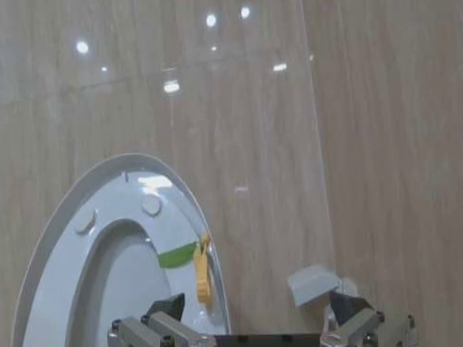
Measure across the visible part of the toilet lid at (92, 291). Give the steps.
Physical span ≈ 36.6 cm
Endpoints: (20, 291), (223, 291)
Span in the image = 223 - 20 = 203 px
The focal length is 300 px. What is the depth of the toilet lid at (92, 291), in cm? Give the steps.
Depth = focal length · physical span / span in the image = 300 · 36.6 / 203 = 54.1 cm
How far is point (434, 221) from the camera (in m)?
0.477
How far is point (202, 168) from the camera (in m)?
0.869
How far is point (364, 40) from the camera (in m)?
0.635
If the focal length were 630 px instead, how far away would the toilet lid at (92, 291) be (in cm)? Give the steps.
Depth = focal length · physical span / span in the image = 630 · 36.6 / 203 = 113.6 cm
